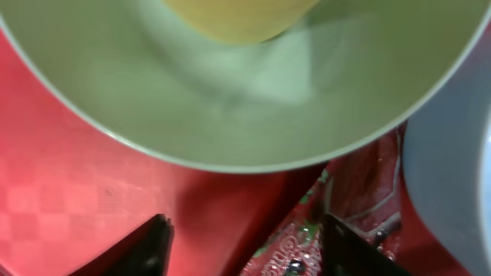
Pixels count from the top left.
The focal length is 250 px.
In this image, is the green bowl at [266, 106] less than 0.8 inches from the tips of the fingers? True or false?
false
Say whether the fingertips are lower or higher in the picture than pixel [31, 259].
higher
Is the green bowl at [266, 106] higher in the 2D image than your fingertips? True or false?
true
